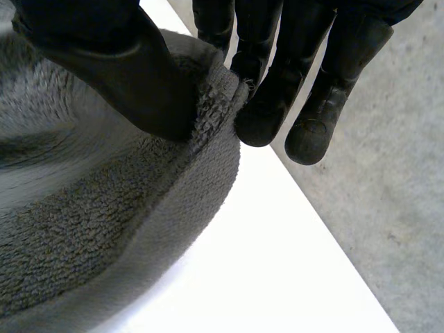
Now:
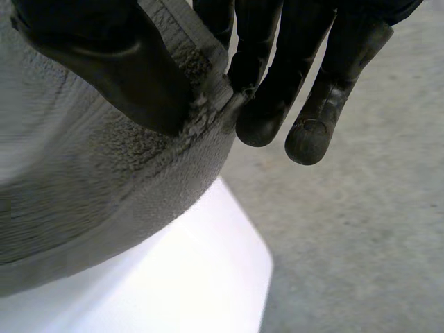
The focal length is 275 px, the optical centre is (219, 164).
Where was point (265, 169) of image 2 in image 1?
[399, 243]
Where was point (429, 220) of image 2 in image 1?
out of view
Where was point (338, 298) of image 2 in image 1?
out of view
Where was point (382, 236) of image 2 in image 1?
out of view
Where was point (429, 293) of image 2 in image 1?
out of view
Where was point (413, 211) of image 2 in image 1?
out of view
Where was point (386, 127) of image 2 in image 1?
out of view
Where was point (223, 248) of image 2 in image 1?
out of view
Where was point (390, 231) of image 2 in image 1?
out of view
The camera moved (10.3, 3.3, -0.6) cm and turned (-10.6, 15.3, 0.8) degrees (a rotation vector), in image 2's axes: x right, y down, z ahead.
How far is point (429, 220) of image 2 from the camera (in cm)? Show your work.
Same point in image 1: out of view, so can't triangulate
Depth by eye ≈ 59.7 cm
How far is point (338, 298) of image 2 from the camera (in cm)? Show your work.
Same point in image 1: out of view, so can't triangulate
Depth by eye ≈ 71.5 cm
